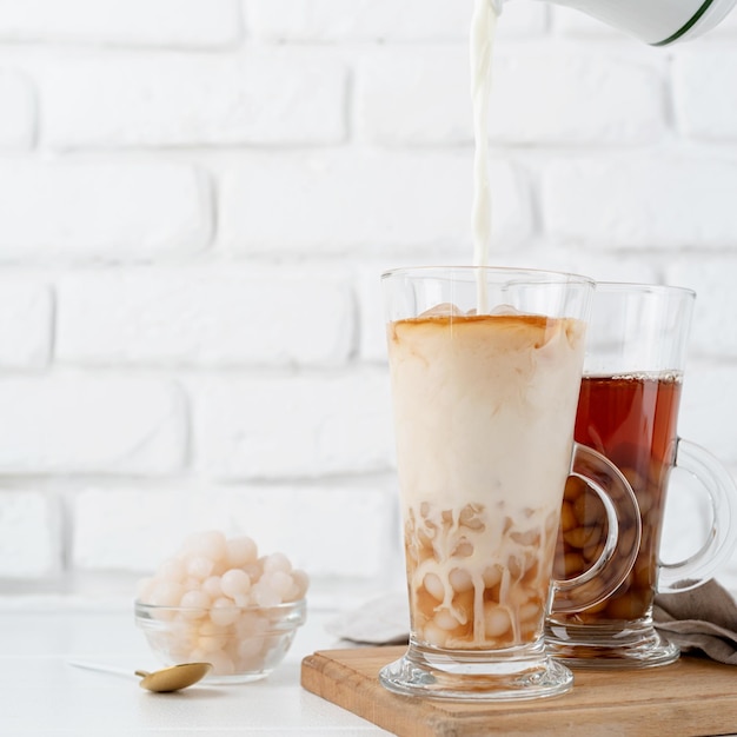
gripper aperture needed for the bowl of tapioca pearls located at (223, 606) (centimeters)? -> I'd estimate 7.4 cm.
How wide is the glass mug with handle located at (489, 475) from the gripper's point of view (centimeters)? -> About 8.3 cm.
What's the biggest dimension of the glass mug with handle located at (489, 475) (centimeters)? -> around 16.1 cm
